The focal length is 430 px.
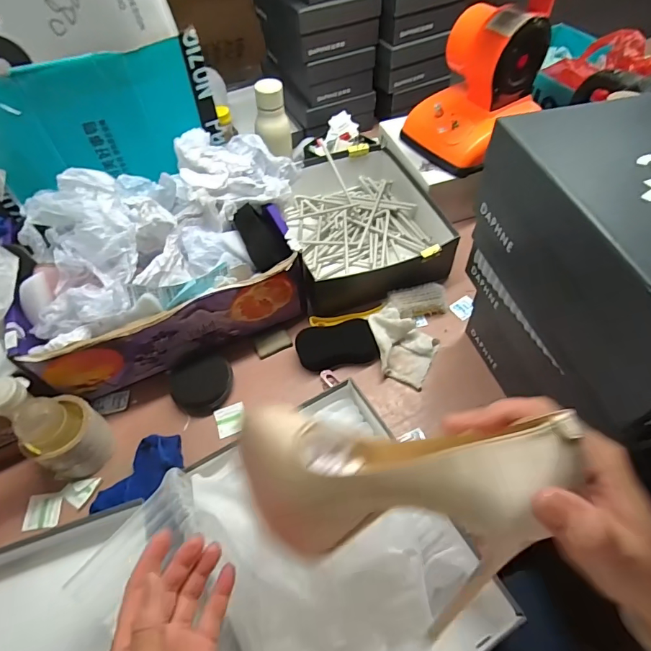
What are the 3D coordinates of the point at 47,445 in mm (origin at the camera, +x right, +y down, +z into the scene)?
(-361, 156, 560)

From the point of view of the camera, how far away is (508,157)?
0.427m

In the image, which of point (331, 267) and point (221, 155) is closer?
point (221, 155)

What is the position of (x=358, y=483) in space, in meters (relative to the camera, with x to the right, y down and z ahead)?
(0.021, 0.097, 0.264)

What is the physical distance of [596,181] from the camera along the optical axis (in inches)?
14.44

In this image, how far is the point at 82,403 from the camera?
0.580 meters

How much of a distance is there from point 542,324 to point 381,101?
29.92 inches

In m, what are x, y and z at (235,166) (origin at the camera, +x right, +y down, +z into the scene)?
(-0.142, -0.251, 0.681)

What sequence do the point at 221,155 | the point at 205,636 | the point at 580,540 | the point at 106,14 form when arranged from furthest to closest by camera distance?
the point at 221,155 → the point at 106,14 → the point at 205,636 → the point at 580,540

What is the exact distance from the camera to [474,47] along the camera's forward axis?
0.702m

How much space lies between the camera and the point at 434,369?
665mm

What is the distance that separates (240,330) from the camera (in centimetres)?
69.4

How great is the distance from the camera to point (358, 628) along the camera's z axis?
43.4 cm

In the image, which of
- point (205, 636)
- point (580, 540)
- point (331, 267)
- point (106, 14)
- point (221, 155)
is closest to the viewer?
point (580, 540)

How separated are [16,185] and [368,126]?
74.1cm

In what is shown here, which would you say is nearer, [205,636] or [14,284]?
[205,636]

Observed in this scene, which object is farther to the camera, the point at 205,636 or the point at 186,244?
the point at 186,244

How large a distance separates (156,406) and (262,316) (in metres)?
0.209

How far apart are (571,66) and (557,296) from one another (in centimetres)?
71.9

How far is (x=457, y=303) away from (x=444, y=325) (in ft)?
0.168

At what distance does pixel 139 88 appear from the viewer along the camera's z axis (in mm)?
626

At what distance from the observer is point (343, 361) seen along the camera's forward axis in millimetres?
674

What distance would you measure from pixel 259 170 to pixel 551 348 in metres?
0.509
